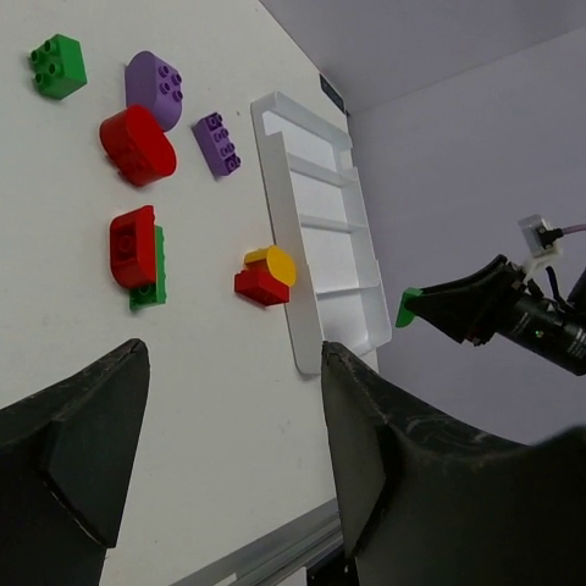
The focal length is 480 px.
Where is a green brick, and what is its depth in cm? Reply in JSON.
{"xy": [57, 60], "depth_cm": 33.4}
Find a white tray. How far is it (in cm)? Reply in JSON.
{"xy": [337, 304], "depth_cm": 73.5}
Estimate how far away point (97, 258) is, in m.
0.370
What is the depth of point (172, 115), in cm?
41.9
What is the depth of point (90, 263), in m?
0.365
